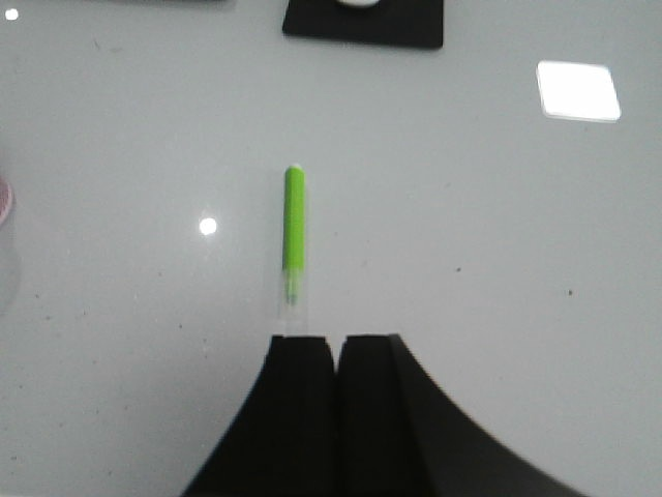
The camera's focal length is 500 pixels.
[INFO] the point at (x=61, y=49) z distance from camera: 491 millimeters
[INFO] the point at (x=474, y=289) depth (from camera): 371 millimeters
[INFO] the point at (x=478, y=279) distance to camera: 375 millimeters
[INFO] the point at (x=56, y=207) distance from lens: 401 millimeters
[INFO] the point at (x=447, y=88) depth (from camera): 475 millimeters
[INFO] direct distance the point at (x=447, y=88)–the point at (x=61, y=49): 371 millimeters
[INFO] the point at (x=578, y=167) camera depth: 429 millimeters
